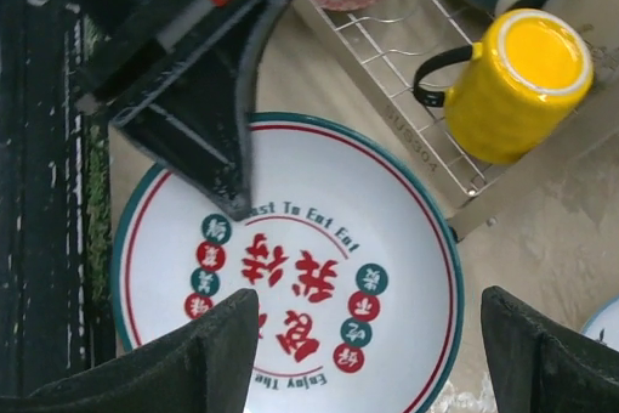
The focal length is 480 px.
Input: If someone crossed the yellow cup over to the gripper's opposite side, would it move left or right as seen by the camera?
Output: Left
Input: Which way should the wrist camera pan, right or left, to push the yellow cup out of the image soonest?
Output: Left
